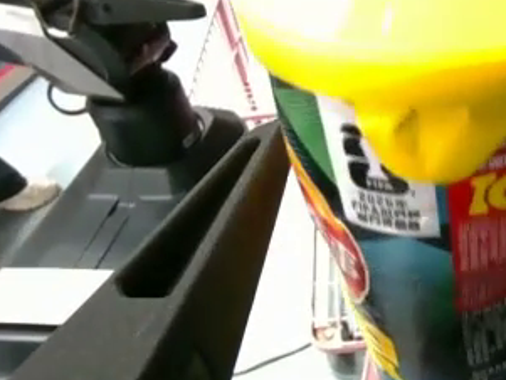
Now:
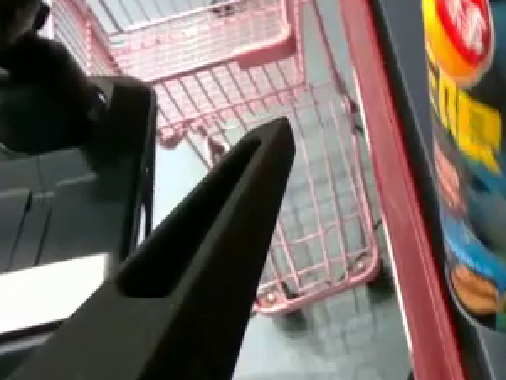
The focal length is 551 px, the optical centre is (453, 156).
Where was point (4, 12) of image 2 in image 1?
[133, 46]
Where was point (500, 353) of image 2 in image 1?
out of view
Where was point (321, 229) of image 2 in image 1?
hidden
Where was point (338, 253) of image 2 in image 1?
hidden
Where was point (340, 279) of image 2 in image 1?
hidden
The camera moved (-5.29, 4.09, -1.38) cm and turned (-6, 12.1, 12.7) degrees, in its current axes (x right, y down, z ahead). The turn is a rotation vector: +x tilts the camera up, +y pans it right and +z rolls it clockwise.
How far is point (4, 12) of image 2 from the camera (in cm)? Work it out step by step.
Same point in image 1: (133, 46)
Lens distortion: small
Without the rotation = (133, 46) rotated by (6, -12.1, -12.7) degrees = (-85, 63)
Shift in x = -85 - 4 = -89 px
Pixels from centre = -85 - 453 = -538 px
Depth = (focal length × move right - pixels from centre × move ahead) / shift = (551 × (-5.29) - (-538) × (-1.38)) / (-89) = (-2914.79 - 742.44) / (-89) = -3657.23 / (-89) = 41.1 cm
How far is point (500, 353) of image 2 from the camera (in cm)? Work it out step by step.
Same point in image 1: out of view, so can't triangulate
Depth by eye ≈ 23.0 cm
